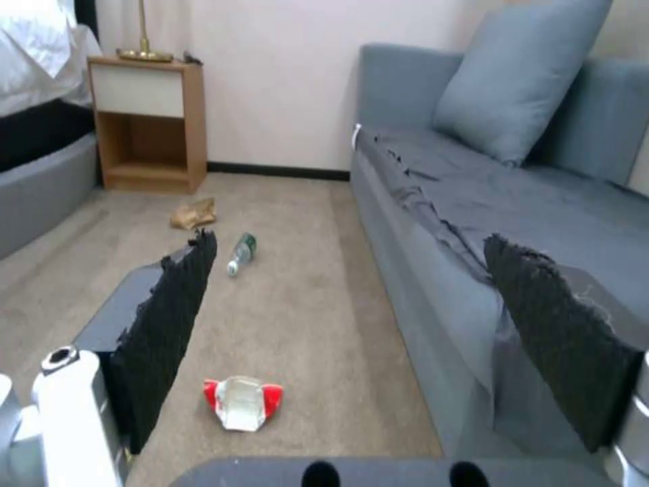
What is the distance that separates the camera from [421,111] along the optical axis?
5.434ft

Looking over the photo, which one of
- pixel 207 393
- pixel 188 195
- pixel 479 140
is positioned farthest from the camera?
pixel 188 195

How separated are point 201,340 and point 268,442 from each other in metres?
0.30

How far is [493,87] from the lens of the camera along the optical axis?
1.24 m

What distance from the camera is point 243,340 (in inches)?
33.33

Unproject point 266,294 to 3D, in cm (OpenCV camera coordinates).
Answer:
(-18.1, 11.5, 101.0)

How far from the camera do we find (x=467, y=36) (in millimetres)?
1754

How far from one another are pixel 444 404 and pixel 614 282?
324 mm

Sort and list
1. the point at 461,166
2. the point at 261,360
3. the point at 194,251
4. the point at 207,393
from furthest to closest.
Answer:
the point at 461,166
the point at 261,360
the point at 207,393
the point at 194,251

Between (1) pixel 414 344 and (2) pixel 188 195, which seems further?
(2) pixel 188 195

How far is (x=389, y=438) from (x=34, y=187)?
1.25 meters

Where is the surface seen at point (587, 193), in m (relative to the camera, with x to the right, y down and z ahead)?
(0.761, -0.112, 0.937)

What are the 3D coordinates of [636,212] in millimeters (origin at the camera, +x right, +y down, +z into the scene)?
(815, -64, 848)

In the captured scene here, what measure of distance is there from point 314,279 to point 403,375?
0.40 meters

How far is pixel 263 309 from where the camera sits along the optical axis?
95.7 centimetres

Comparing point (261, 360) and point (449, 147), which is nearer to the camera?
point (261, 360)

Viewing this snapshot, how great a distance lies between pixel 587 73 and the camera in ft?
3.62

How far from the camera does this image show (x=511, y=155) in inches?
44.18

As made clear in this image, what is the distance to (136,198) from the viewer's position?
1462mm

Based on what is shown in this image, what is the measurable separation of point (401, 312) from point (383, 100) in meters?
1.02

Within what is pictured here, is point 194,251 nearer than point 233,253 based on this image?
Yes

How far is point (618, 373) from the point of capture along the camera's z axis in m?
0.07

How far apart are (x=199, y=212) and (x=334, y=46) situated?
97.4cm
